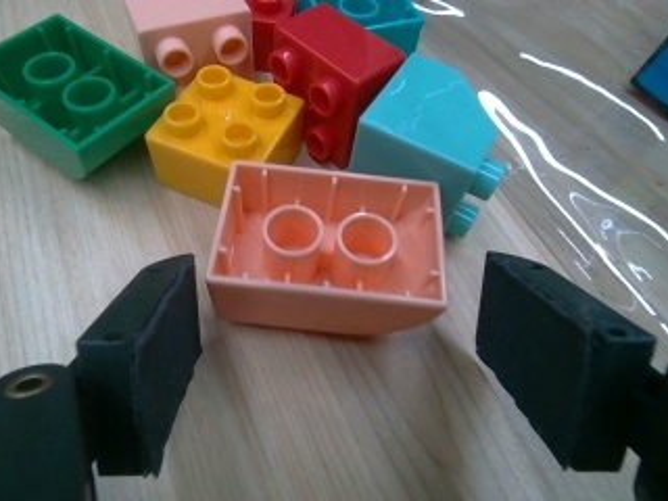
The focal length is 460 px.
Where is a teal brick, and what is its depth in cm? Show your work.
Pixel: (426, 130)
Endpoints: (375, 101), (481, 168)
Size in the image = sqrt((481 - 375)**2 + (168 - 101)**2) = 125 px
Real size ~ 2.9 cm
Distance = focal length * real size / size in the image = 460 * 2.9 / 125 = 10.7 cm
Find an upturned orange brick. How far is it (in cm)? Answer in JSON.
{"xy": [328, 251], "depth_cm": 9.7}
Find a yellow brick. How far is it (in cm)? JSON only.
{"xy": [218, 130], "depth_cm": 11.6}
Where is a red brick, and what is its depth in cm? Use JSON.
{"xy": [332, 63], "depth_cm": 11.3}
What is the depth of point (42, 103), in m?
0.120
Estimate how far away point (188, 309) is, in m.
0.082
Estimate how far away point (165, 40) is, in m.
0.119
